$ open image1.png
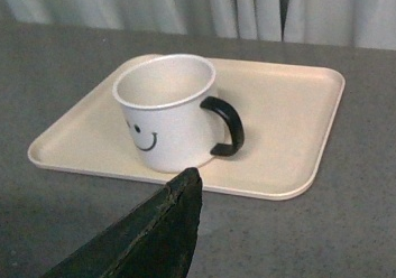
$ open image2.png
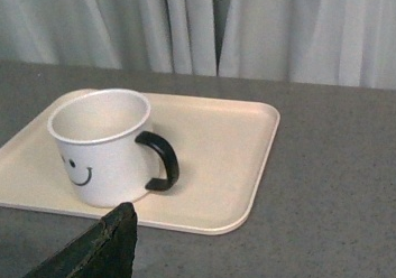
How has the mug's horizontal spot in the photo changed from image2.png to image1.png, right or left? right
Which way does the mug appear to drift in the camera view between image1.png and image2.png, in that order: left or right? left
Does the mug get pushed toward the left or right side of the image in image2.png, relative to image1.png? left
